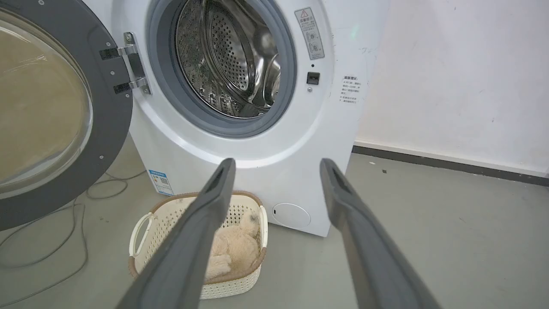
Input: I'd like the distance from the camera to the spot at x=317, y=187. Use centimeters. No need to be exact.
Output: 53 centimeters from the camera.
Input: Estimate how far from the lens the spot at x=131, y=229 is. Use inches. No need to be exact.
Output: I'd estimate 27 inches.
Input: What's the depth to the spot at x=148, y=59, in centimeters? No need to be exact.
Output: Approximately 48 centimeters.
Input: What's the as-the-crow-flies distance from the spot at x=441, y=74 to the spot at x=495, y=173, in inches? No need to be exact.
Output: I'd say 21 inches.
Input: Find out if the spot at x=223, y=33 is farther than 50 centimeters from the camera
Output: Yes
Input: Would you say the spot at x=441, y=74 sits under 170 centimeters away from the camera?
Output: Yes
